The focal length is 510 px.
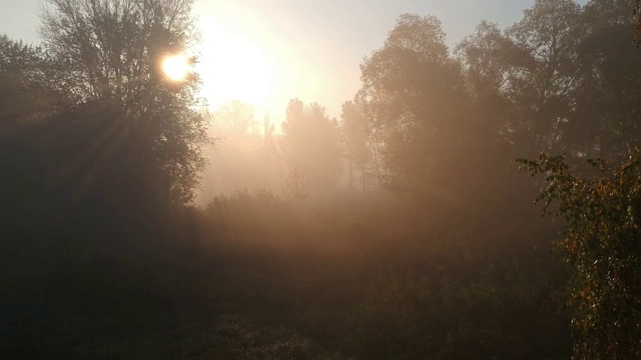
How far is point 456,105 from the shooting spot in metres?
33.5

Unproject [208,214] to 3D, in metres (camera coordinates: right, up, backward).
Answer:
(-6.76, -2.09, -31.14)

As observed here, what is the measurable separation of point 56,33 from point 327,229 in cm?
1939

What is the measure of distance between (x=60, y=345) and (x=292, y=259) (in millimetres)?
12410

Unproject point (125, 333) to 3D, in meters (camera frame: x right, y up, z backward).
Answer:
(-6.42, -5.06, -16.94)

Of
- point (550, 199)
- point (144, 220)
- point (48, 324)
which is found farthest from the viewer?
point (144, 220)

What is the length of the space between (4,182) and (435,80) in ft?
85.0

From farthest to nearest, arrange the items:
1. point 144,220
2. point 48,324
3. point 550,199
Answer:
point 144,220 → point 48,324 → point 550,199

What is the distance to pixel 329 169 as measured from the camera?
3024 inches

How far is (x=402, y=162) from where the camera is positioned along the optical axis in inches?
1305

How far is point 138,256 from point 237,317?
857cm

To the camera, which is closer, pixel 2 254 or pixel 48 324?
pixel 48 324

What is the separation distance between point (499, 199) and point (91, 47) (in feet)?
85.6

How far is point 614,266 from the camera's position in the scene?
533 cm

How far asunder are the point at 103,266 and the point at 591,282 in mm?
21698

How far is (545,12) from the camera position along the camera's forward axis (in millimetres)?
32688

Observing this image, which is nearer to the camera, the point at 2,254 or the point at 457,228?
the point at 2,254

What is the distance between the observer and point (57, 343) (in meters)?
15.5

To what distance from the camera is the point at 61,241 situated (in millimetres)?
24234

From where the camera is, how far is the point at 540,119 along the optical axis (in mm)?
32688

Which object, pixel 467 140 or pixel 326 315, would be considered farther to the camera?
pixel 467 140

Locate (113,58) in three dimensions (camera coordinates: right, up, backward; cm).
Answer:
(-1233, 725, -3066)

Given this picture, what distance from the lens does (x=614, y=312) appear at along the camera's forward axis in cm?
532
